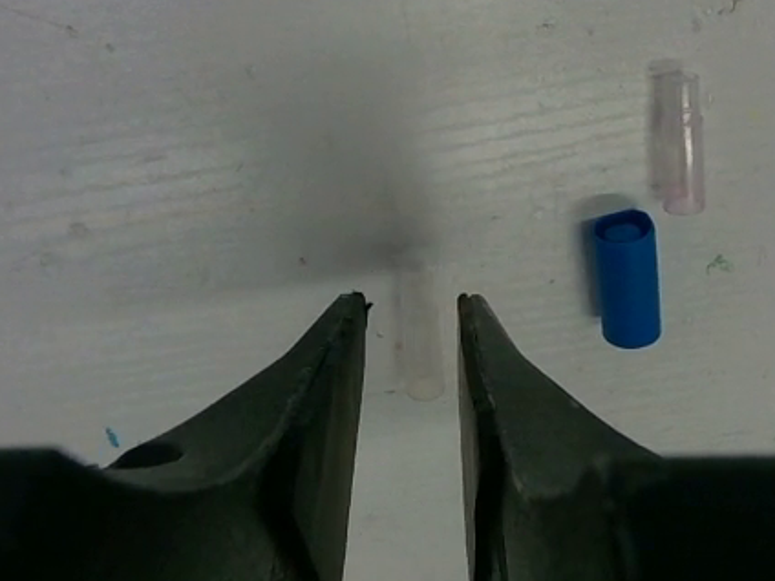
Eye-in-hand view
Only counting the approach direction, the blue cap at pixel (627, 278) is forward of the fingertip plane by 1.5 centimetres.
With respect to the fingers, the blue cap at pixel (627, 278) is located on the right.
